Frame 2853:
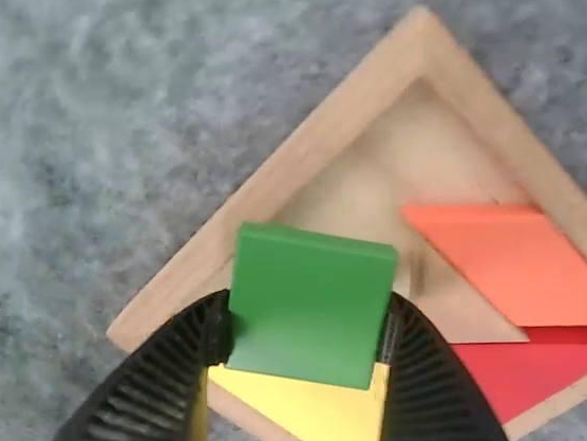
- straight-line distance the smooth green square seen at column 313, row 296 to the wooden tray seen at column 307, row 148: 1.4 in
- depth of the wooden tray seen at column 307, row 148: 4.6 in
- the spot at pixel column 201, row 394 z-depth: 3.6 in
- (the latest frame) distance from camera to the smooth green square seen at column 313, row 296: 4.3 in
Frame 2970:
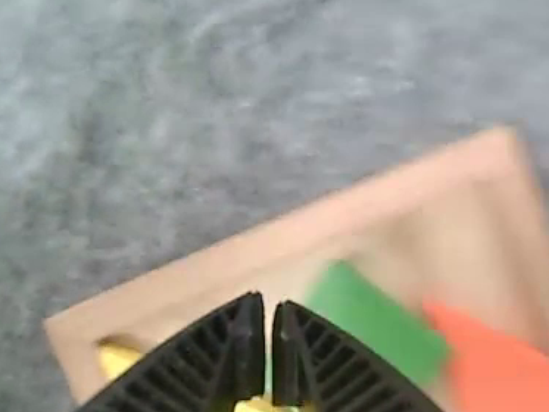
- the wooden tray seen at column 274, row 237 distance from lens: 6.4 in
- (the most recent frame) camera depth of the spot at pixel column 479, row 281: 6.4 in
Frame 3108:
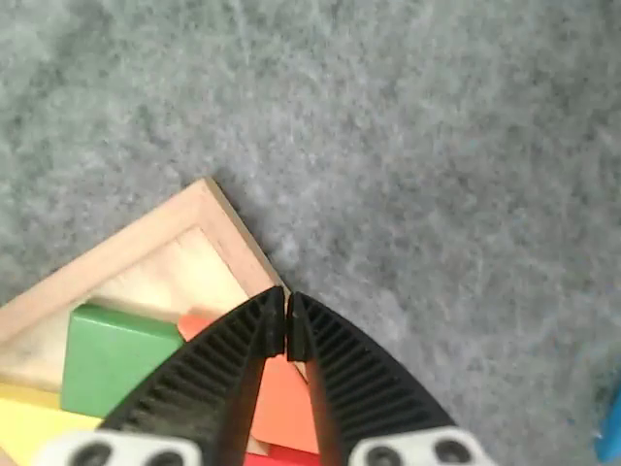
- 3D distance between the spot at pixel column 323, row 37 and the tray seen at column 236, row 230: 2.4 in
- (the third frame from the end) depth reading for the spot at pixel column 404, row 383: 3.6 in
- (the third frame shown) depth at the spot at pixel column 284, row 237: 5.6 in
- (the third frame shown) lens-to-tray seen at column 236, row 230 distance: 5.2 in
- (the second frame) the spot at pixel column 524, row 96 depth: 6.3 in
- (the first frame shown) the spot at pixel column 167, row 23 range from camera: 4.4 in
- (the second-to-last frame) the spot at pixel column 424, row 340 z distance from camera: 6.2 in
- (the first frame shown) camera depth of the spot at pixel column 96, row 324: 5.8 in
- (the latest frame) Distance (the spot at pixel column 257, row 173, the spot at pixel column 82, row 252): 2.4 in
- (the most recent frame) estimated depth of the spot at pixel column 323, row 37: 5.0 in
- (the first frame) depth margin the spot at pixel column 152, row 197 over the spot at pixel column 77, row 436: 2.2 in
